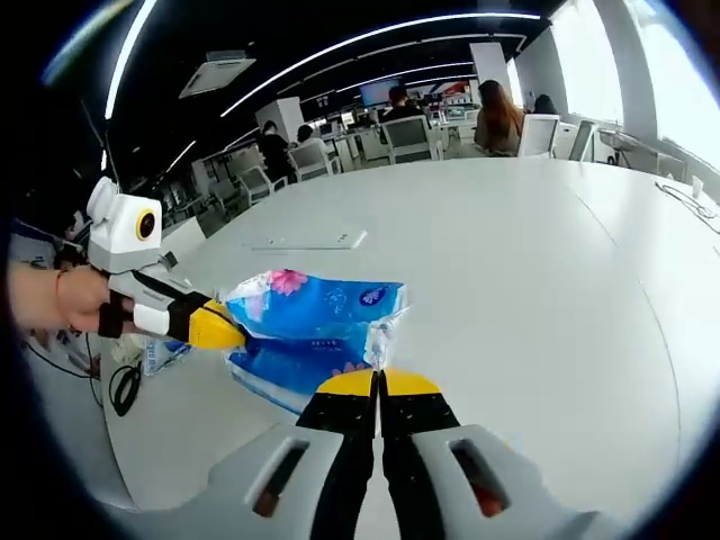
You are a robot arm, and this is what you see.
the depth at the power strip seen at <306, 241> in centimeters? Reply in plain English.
Depth: 47.6 cm.
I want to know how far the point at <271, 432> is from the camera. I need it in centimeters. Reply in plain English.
Looks like 5.3 cm.
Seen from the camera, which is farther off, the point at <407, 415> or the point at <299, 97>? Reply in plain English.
The point at <299, 97>.
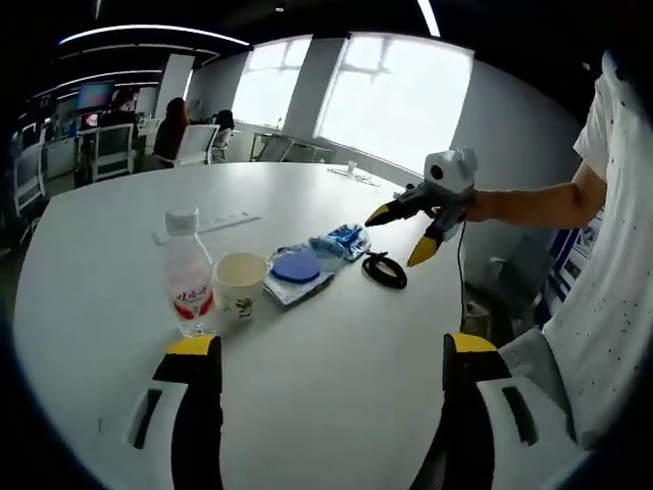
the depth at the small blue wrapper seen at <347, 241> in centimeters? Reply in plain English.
Depth: 52.6 cm.
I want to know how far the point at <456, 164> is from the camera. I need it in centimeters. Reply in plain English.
Looks like 25.4 cm.
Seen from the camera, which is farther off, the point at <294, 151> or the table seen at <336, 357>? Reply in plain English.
The point at <294, 151>.
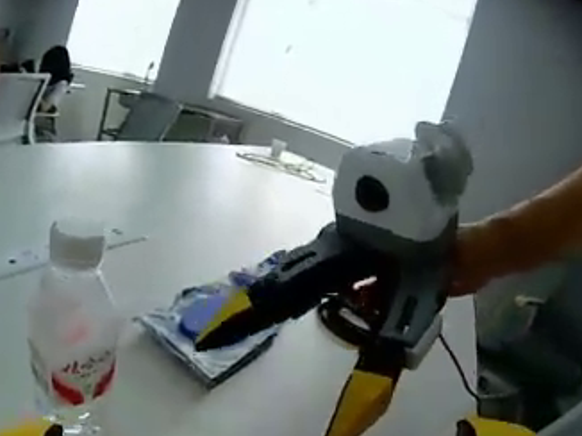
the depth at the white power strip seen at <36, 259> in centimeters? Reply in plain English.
Depth: 41.1 cm.
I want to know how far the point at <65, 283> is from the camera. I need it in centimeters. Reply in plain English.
Looks like 17.7 cm.
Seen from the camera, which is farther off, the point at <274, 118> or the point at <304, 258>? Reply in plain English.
The point at <274, 118>.
